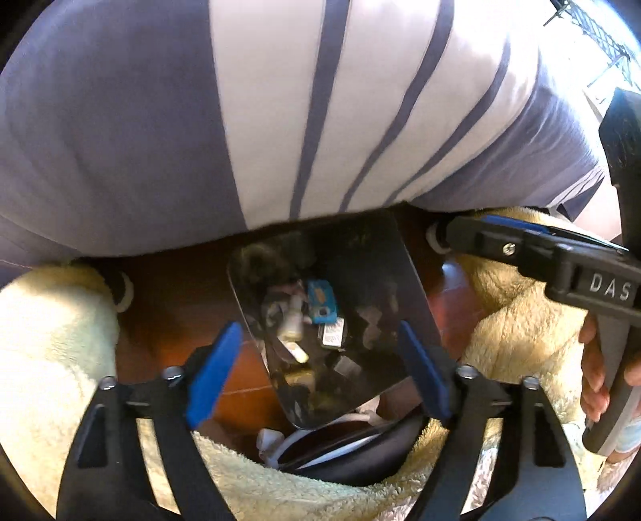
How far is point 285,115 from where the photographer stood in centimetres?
10.9

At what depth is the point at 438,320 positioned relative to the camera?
535mm

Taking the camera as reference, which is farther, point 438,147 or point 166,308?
point 166,308

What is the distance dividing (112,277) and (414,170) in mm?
505

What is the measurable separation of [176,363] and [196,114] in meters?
0.437

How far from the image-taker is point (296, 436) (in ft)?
1.078

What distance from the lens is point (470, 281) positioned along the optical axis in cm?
43.9

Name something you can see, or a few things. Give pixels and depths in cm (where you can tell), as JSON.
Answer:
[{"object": "grey shirt", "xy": [280, 120], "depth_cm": 11.2}, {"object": "bin", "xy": [360, 260]}, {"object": "fleece", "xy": [52, 340]}, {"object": "wrapper", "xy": [322, 306], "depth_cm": 44.7}]

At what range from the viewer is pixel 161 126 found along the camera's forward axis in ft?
0.286

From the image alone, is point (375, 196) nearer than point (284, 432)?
Yes

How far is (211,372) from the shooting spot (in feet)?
0.258

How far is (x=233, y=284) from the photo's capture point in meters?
0.227

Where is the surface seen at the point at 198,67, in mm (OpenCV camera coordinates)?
(-49, -76, 68)

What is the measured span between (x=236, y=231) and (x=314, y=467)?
0.286m

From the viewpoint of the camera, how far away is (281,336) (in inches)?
16.69

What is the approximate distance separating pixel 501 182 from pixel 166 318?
569mm

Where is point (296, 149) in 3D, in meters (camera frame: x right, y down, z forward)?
(-0.015, -0.065, 0.138)

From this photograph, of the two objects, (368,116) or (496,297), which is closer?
(368,116)
